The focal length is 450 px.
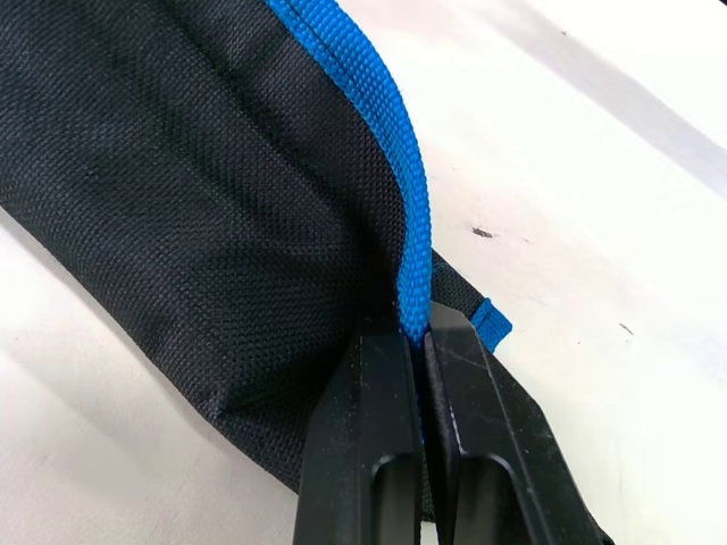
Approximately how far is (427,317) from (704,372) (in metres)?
0.138

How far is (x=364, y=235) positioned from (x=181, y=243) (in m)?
0.035

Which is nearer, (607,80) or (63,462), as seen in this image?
(63,462)

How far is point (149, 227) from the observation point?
81 mm

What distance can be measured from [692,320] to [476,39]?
138mm

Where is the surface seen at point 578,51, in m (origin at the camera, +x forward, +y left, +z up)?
(0.212, -0.103, 0.104)

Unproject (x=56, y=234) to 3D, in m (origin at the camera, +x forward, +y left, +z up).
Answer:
(0.082, 0.057, 0.006)

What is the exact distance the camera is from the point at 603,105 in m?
0.204

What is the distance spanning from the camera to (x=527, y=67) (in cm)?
18.9

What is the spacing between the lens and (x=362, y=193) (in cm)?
9.1

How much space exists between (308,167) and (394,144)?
19mm

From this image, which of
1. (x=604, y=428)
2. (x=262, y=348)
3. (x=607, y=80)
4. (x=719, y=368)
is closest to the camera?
(x=262, y=348)

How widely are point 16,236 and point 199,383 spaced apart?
5.3 cm

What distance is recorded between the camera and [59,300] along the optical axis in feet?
0.296

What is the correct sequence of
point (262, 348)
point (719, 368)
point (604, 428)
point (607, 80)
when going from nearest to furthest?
point (262, 348) → point (604, 428) → point (719, 368) → point (607, 80)

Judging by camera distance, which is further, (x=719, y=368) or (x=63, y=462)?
(x=719, y=368)

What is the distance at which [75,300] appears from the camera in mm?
91

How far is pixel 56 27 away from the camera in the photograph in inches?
3.29

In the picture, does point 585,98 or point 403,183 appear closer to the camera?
point 403,183

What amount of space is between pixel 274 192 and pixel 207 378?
0.124ft

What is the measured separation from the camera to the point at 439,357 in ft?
0.223

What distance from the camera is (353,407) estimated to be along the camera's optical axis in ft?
0.205

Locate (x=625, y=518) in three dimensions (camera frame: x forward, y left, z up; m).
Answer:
(0.114, -0.068, -0.065)
